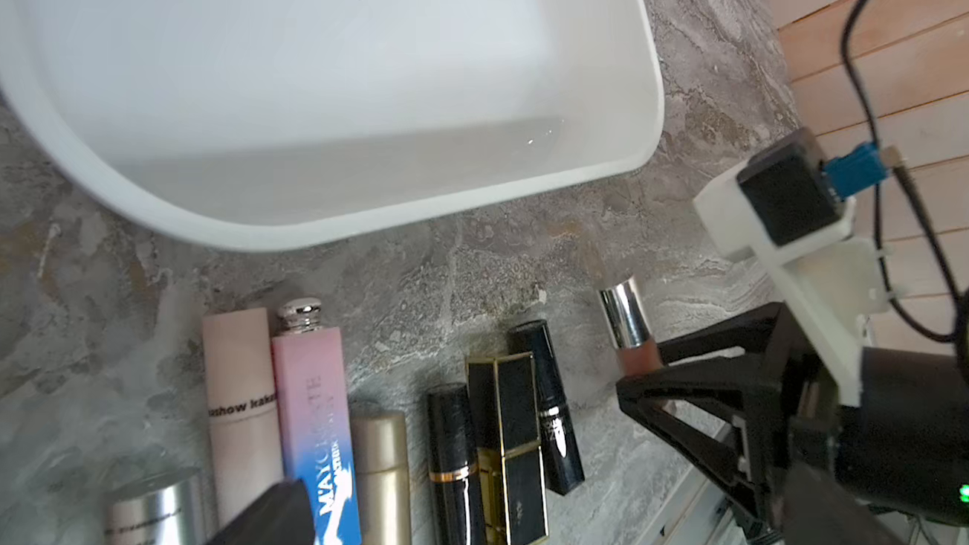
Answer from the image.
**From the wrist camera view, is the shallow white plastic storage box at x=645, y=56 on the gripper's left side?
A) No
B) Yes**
A)

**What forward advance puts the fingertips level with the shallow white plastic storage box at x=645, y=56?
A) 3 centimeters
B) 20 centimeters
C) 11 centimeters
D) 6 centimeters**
B)

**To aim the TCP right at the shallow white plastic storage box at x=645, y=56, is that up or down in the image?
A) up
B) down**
A)

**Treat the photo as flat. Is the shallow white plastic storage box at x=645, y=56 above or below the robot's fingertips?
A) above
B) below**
A)

